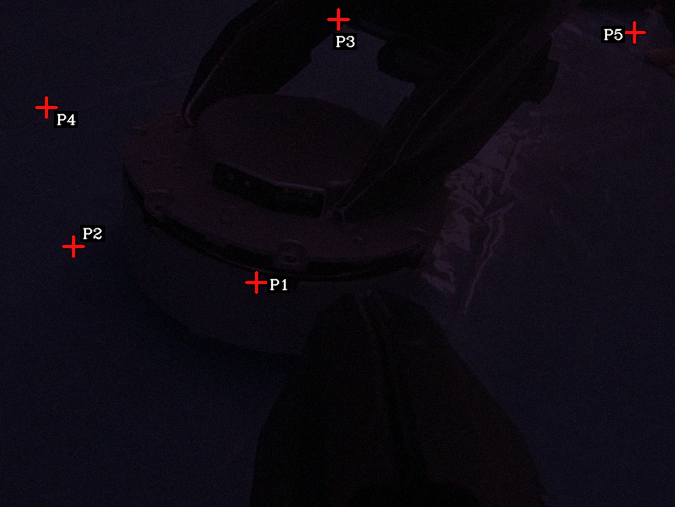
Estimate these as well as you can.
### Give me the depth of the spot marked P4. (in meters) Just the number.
0.227

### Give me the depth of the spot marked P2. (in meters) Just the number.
0.168

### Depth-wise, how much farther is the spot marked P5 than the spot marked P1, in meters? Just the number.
0.560

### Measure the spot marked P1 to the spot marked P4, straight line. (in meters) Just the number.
0.159

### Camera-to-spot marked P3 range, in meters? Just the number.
0.190

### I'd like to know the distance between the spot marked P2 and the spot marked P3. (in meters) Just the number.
0.114

